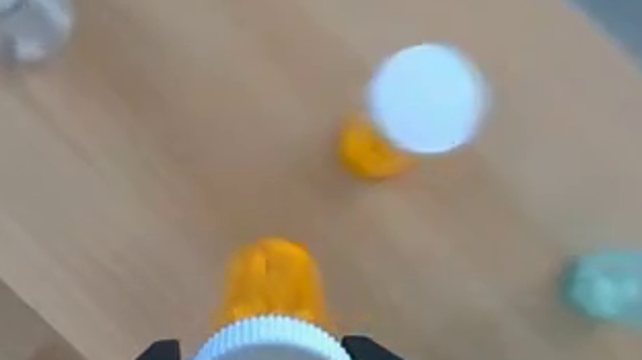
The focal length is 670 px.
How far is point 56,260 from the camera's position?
0.206 metres

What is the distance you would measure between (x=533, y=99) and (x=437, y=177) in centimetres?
4.1

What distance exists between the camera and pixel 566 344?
0.230m

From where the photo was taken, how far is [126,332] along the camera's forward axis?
207mm

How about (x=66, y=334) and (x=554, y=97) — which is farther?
(x=554, y=97)

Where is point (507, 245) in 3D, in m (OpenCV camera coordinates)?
(0.059, 0.022, 0.231)

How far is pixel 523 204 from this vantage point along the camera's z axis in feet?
0.766

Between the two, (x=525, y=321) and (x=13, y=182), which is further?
(x=525, y=321)

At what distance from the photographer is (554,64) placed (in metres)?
0.241

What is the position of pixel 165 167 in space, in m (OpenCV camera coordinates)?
(-0.051, -0.004, 0.215)

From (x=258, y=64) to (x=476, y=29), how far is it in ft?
0.238

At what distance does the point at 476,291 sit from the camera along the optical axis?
8.95 inches

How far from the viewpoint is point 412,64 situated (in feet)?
0.550

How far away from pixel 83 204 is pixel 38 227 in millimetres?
17

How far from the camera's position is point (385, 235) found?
0.224m

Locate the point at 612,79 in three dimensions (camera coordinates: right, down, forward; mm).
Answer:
(93, -32, 244)

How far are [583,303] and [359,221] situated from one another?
2.99 inches

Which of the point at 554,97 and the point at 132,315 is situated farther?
the point at 554,97

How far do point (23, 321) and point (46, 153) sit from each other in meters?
0.166

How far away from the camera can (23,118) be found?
210 mm

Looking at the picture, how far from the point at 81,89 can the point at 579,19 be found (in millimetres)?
166
